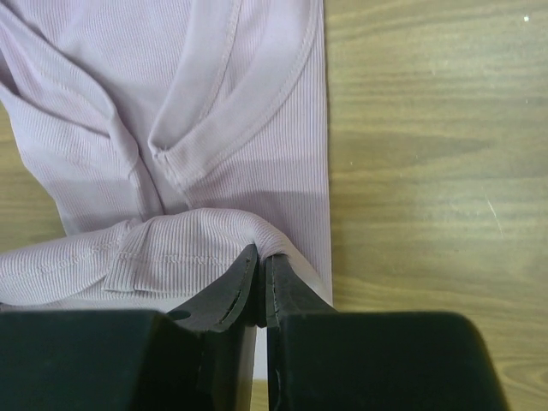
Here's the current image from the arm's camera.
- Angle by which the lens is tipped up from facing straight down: 24°
